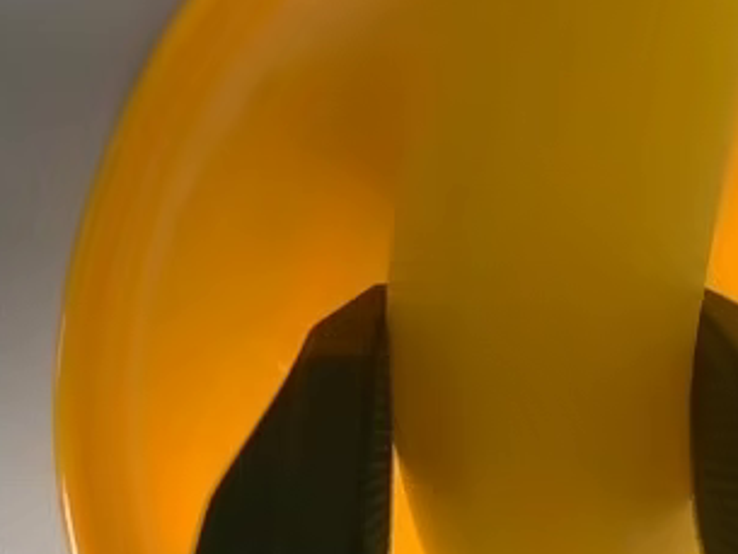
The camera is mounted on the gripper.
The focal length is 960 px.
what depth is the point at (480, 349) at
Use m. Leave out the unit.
0.106

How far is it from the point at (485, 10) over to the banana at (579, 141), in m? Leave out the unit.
0.017

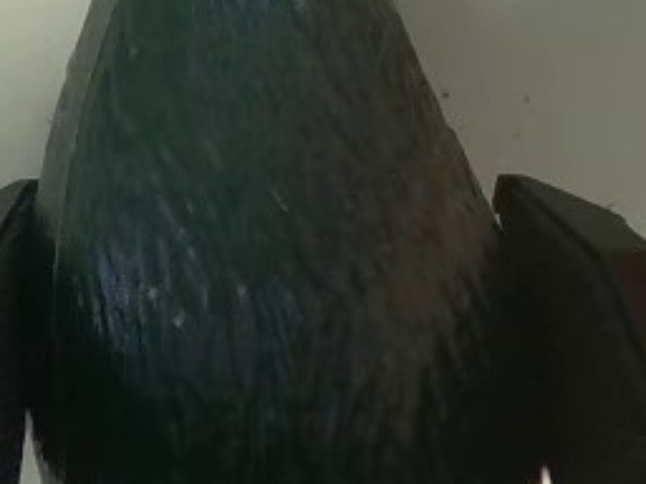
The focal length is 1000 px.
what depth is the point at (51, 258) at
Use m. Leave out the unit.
0.098

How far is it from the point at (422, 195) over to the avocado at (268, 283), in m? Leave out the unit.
0.018

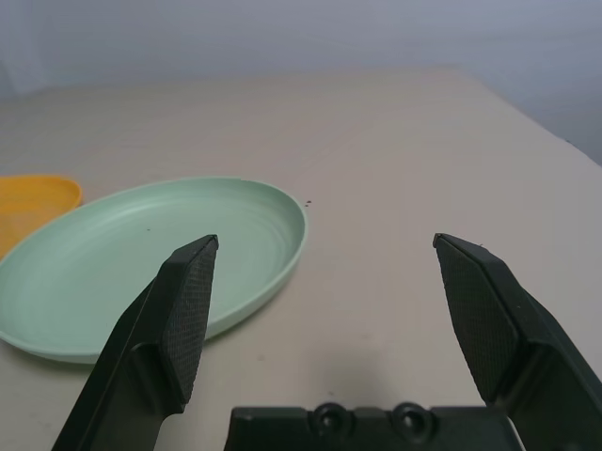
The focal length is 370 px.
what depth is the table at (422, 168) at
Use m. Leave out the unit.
0.363

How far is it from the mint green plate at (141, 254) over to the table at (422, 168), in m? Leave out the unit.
0.266

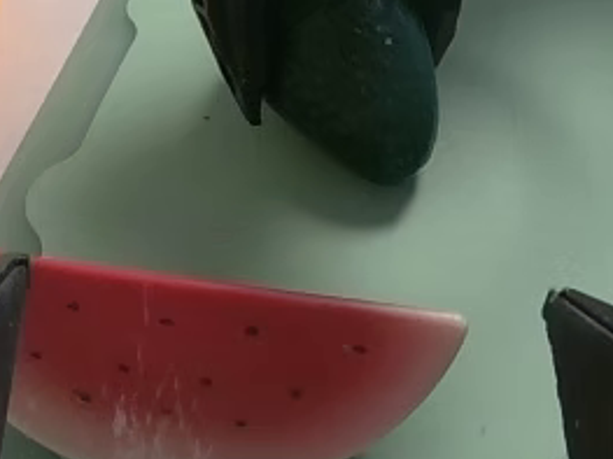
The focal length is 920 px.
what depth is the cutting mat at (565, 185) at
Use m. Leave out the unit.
0.290

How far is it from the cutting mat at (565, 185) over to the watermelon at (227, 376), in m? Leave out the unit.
0.137

